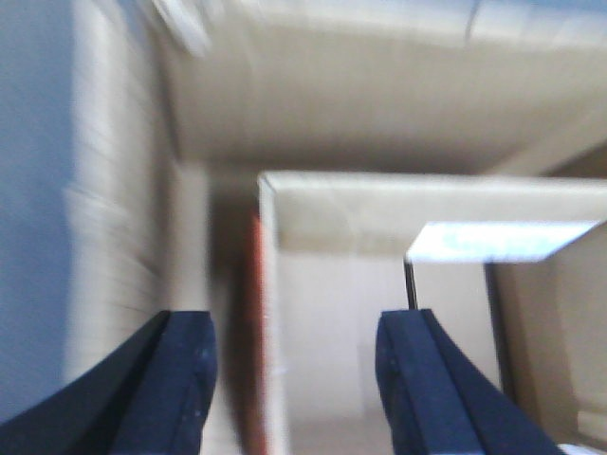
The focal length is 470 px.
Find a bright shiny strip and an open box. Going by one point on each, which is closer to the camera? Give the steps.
Bright shiny strip: pixel (494, 242), depth: about 28.7 cm
Open box: pixel (270, 284), depth: about 17.9 cm
Compare the depths: 17.9 < 28.7
Answer: open box
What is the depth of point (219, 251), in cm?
35.1
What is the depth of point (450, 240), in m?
0.285
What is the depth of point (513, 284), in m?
0.355
